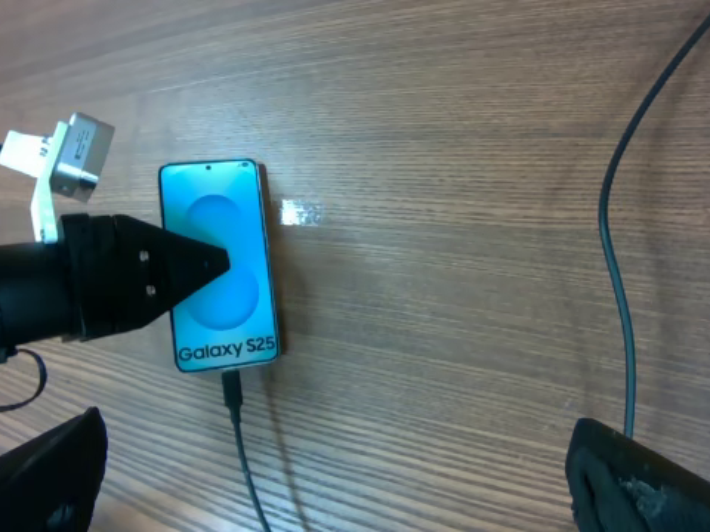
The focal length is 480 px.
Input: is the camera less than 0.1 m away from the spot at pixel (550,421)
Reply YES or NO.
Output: NO
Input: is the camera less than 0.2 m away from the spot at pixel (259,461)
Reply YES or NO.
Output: NO
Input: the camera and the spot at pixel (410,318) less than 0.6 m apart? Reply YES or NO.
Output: YES
